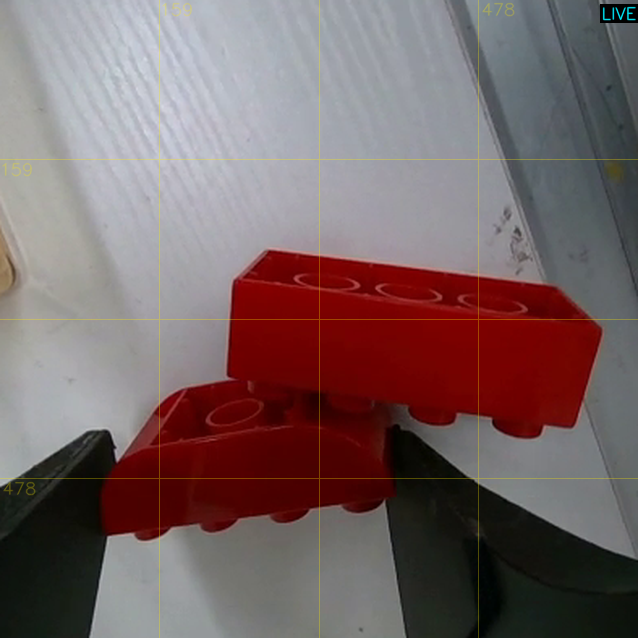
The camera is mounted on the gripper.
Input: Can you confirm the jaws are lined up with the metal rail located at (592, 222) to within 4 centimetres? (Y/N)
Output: N
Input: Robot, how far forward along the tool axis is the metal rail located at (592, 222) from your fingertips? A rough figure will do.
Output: 3 centimetres
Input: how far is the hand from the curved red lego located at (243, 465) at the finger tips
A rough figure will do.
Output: 3 centimetres
